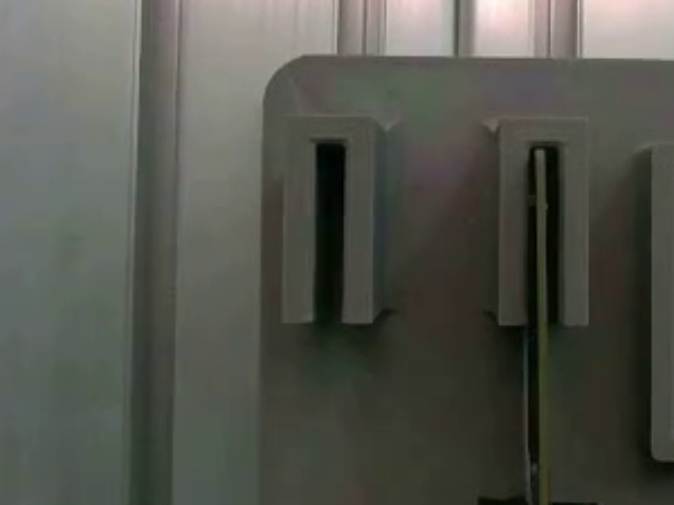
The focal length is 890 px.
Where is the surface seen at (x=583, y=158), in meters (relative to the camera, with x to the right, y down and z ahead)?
(0.041, -0.016, 0.145)

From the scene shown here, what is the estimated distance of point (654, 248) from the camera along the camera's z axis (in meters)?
0.15

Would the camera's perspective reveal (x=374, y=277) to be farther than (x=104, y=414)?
No

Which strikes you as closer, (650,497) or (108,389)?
(650,497)

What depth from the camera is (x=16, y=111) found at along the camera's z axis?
0.616 feet

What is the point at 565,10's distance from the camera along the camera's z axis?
17.5 centimetres

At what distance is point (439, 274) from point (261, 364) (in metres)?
0.04

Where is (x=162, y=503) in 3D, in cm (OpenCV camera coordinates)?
(-3.4, 5.0, 18.7)

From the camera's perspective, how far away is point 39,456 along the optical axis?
18.8 centimetres

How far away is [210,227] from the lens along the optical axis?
0.599ft

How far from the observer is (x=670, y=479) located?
0.543 ft

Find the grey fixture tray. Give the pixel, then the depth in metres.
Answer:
(416, 416), 0.172 metres

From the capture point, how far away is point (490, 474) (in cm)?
17.0

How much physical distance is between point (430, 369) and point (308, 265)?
36mm

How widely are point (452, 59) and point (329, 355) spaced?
0.06 meters

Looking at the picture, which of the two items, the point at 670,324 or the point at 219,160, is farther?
the point at 219,160

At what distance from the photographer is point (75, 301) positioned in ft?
0.61

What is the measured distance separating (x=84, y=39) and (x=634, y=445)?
135 mm
